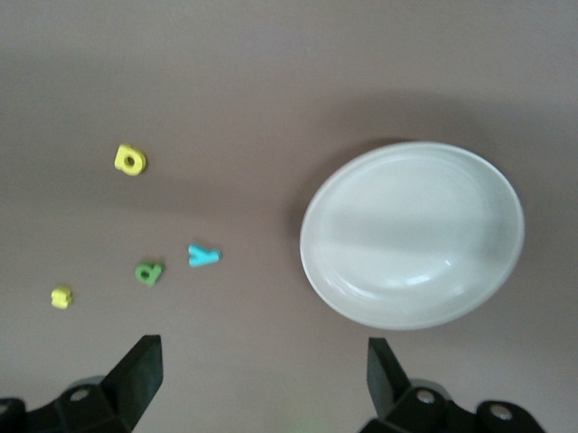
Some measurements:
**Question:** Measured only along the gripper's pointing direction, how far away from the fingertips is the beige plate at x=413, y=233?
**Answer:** 17.6 centimeters.

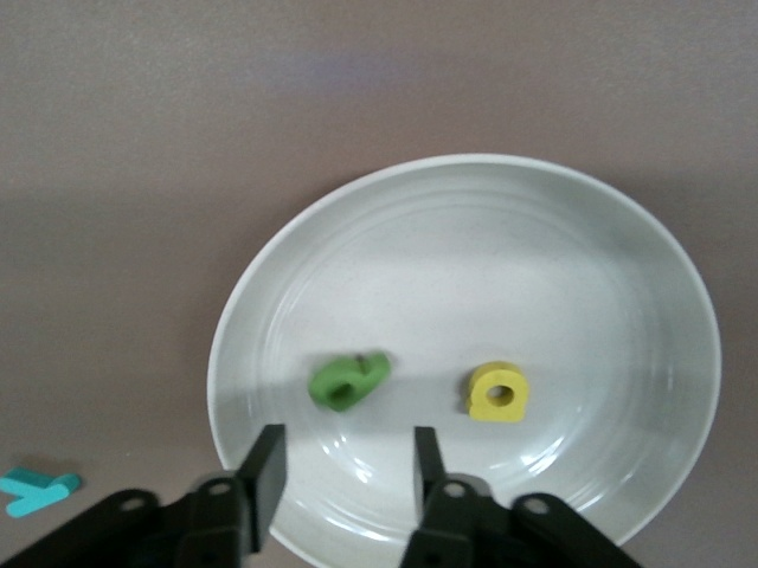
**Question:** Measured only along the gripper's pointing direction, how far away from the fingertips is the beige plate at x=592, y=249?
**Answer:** 1.5 centimeters.

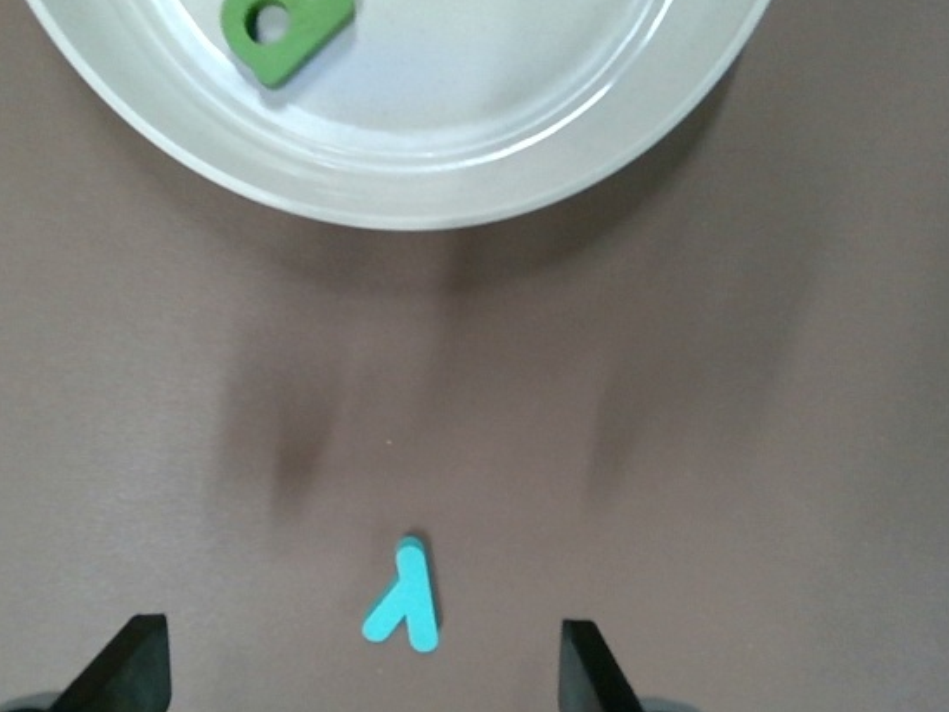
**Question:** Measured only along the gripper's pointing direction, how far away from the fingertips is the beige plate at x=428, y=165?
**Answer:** 2.9 centimeters.

